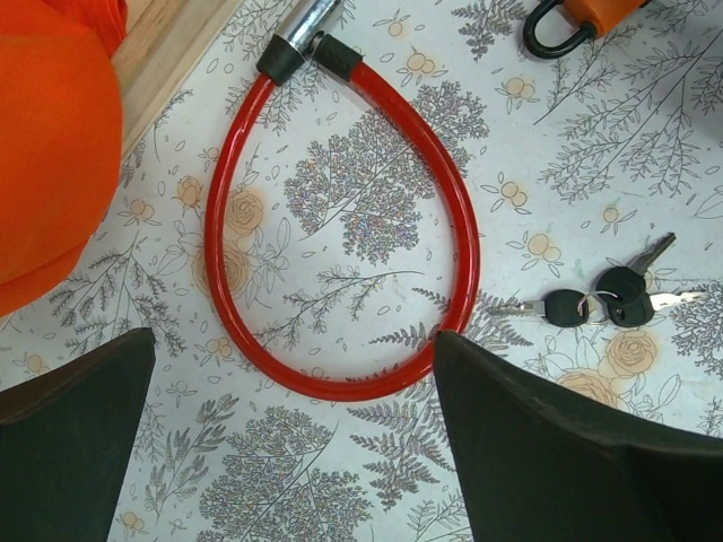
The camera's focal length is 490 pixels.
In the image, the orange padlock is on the right.
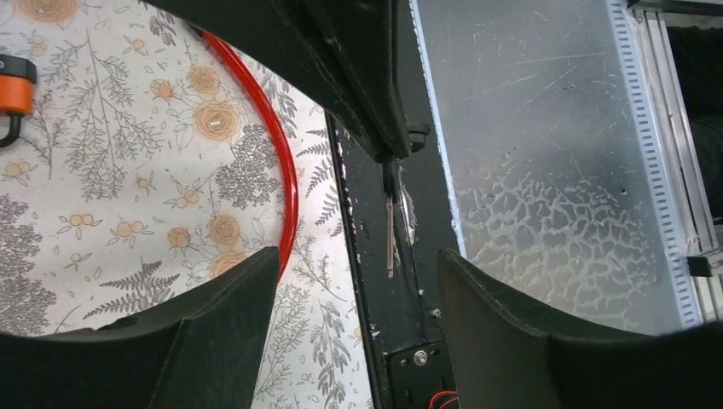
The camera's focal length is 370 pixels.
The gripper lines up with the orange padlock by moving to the left.
